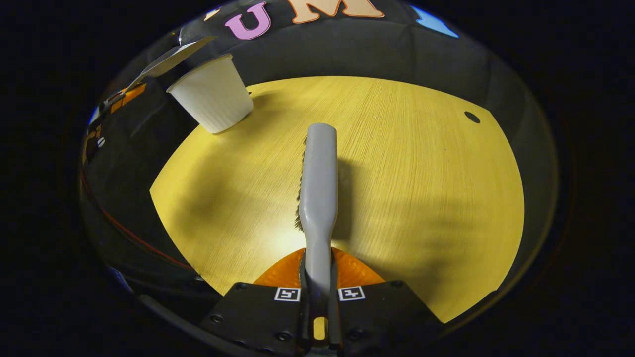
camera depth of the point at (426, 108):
22.7 cm
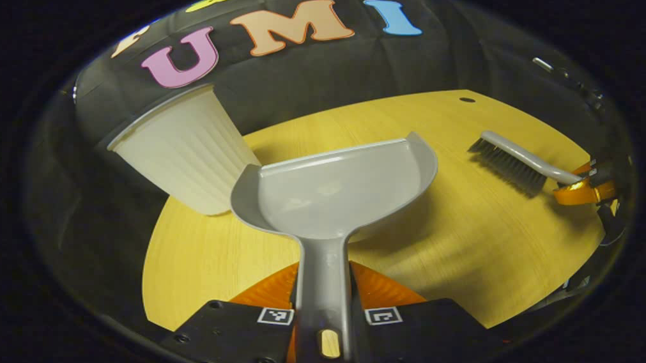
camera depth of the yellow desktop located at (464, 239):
17.4 cm
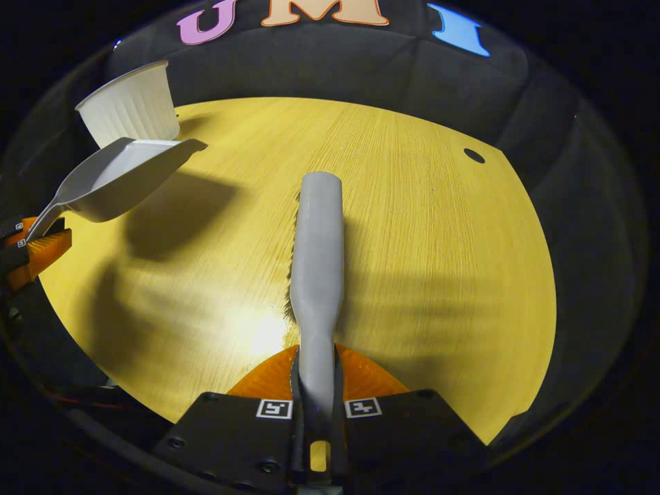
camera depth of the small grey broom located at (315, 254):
12.6 cm
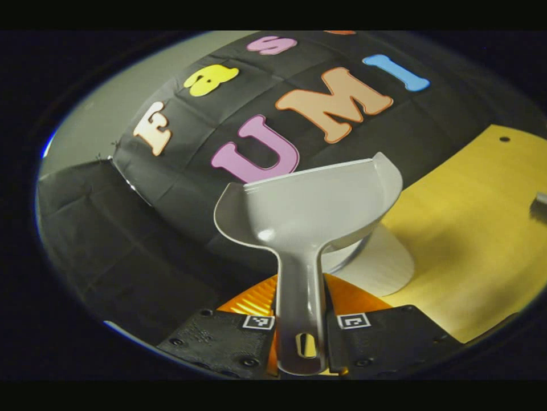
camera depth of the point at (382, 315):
5.7 cm
